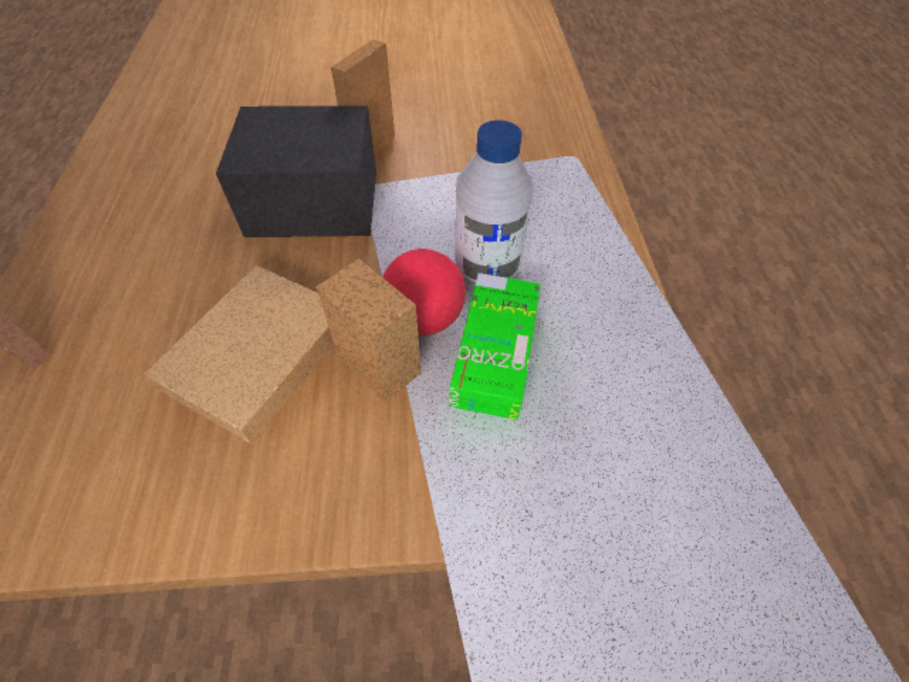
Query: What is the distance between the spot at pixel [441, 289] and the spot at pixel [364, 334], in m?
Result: 0.075
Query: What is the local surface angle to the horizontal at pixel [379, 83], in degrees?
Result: 90
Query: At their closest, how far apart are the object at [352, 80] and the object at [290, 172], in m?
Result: 0.004
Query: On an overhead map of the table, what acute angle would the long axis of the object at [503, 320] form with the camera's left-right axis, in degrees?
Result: 78
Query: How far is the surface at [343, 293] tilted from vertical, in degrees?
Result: 90
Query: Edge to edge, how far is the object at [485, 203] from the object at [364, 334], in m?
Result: 0.085
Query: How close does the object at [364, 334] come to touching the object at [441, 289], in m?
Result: 0.005
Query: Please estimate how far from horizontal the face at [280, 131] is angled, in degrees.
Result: 0
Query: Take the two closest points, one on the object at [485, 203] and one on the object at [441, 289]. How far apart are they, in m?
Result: 0.014
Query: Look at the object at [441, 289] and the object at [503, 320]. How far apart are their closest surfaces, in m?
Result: 0.005
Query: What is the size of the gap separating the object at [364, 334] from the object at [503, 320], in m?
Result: 0.027
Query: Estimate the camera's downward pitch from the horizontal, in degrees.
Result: 55
